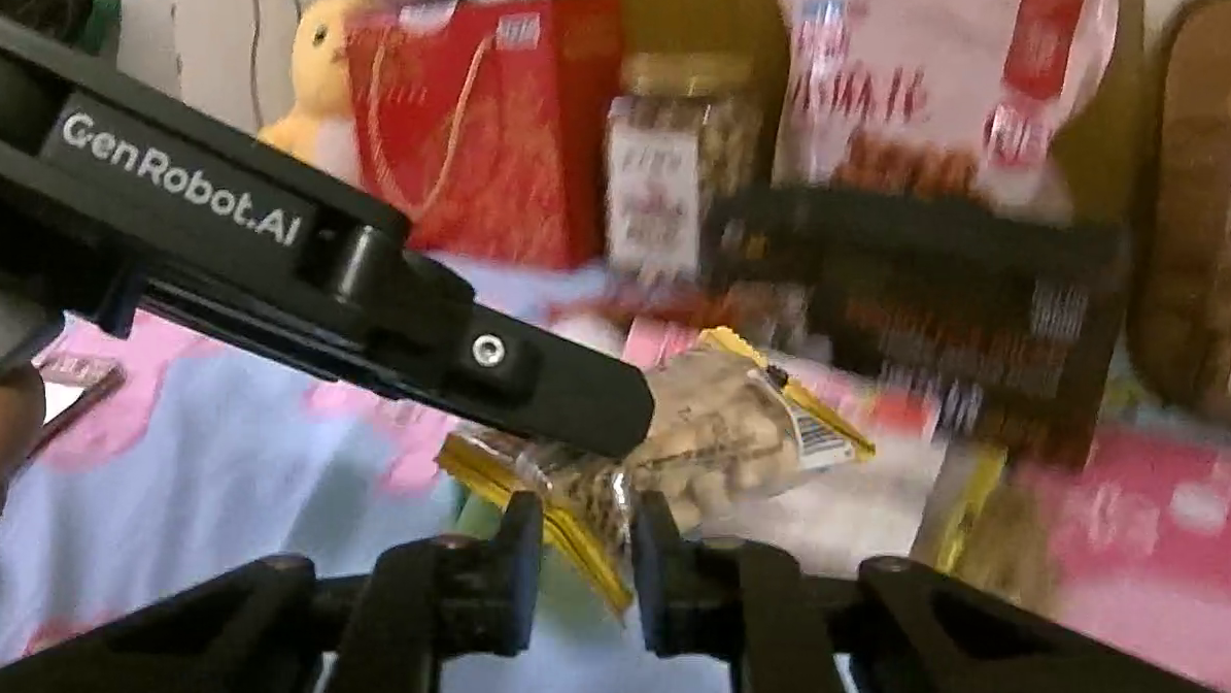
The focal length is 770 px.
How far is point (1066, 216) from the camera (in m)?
0.394
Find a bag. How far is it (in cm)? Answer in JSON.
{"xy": [480, 104], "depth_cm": 52.3}
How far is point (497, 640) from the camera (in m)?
0.087
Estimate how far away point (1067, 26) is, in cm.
38.2
